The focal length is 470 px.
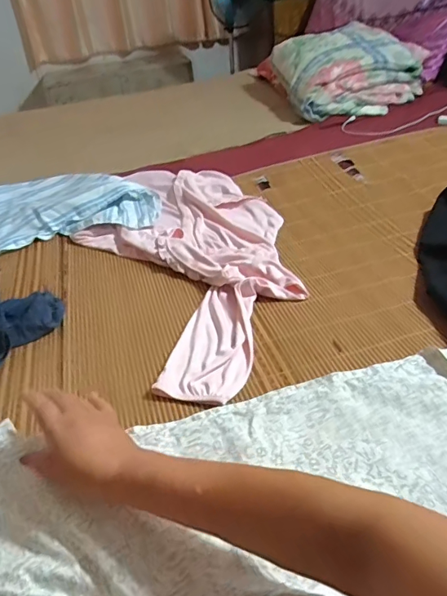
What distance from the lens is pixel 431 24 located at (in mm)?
1669

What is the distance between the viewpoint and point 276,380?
25.02 inches

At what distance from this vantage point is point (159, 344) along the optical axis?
71.8 centimetres

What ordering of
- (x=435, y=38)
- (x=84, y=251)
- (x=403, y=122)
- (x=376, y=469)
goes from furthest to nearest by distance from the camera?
(x=435, y=38)
(x=403, y=122)
(x=84, y=251)
(x=376, y=469)

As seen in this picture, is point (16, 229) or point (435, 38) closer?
point (16, 229)

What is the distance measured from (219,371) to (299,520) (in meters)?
0.33

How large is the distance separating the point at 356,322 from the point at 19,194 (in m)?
0.86

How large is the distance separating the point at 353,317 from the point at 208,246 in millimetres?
354

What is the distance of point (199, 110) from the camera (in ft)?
5.86

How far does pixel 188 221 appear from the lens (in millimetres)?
1051

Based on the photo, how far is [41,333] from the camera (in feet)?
2.45

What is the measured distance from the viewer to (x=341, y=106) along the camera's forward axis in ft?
5.01

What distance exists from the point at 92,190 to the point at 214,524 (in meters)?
0.87

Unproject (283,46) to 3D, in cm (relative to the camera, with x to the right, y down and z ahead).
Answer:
(22.2, -93.1, 173.4)

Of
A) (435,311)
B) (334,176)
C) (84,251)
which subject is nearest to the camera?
(435,311)

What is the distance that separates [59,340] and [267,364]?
1.090ft

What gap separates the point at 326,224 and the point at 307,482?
76.8cm

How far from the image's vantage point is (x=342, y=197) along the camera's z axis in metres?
1.11

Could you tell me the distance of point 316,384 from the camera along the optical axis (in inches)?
23.87

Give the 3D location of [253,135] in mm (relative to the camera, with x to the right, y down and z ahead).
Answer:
(102, -555, 1606)

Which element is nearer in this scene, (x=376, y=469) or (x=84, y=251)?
(x=376, y=469)

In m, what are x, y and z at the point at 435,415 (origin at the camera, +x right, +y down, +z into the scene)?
(0.246, 0.136, 0.545)

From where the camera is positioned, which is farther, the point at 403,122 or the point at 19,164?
the point at 19,164
